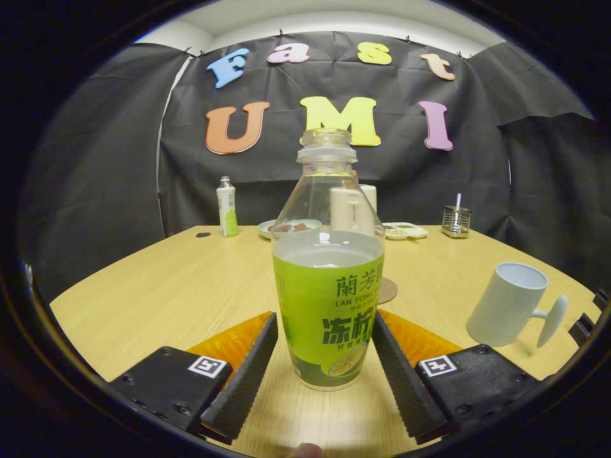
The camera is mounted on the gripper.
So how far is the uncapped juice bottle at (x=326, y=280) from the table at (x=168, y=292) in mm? 312 millimeters
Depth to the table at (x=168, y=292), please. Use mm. 268 millimeters
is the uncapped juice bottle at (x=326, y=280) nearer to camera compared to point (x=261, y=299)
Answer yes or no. yes
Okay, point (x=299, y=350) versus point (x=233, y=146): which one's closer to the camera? point (x=299, y=350)
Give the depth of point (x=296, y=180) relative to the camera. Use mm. 790 millimeters
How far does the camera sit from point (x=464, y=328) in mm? 159 millimeters
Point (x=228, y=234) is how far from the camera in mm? 624 millimeters
